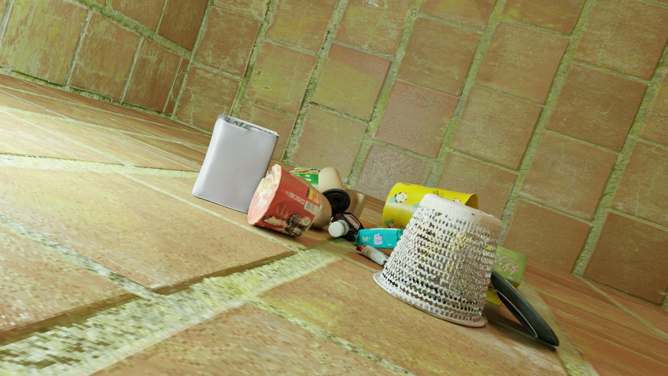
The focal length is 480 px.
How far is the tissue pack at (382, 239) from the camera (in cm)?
119.3
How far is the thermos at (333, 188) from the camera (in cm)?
134.1
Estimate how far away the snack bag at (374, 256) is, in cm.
108.0
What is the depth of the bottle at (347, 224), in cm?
122.8
